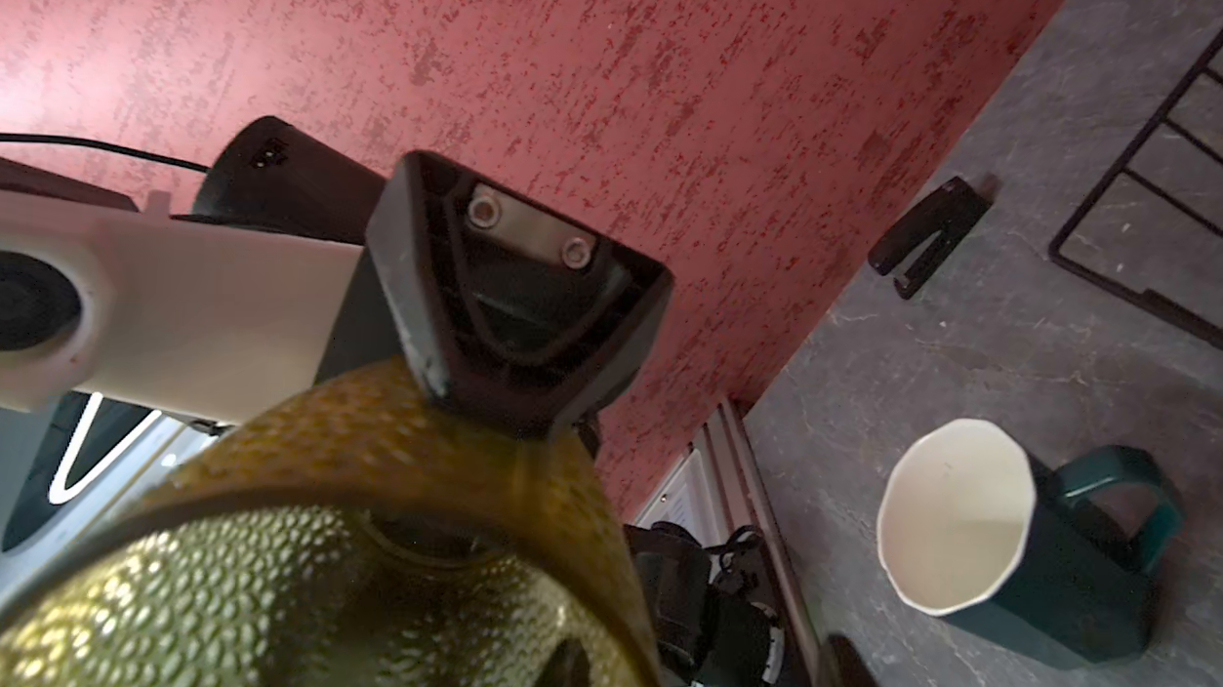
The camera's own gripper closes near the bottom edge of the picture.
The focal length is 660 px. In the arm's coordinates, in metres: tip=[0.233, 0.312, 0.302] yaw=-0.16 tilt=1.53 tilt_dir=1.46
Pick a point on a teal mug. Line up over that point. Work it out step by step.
Teal mug: pixel (987, 522)
Where the gripper would land: (696, 680)
Gap right in the image ≈ -0.038 m, after correcting for the viewing angle (in raw pixels, the point is right of the landing spot)
Gap up in the image ≈ 0.178 m
Image right, in the arm's axes = (cos(yaw), sin(yaw)) = (cos(-0.16), sin(-0.16)) = (0.987, -0.159)
Image up, in the arm's axes = (-sin(yaw), cos(yaw)) = (0.159, 0.987)
Move = gap right × image right + gap up × image up = -0.038 × (0.987, -0.159) + 0.178 × (0.159, 0.987) = (-0.009, 0.182) m
Goal = tip + move = (0.233, 0.312) + (-0.009, 0.182) = (0.224, 0.494) m
Distance to move = √((-0.009)² + 0.182²) = 0.182 m
Lined up before the move (within 0.02 m)? 0.182 ≥ 0.02, so no
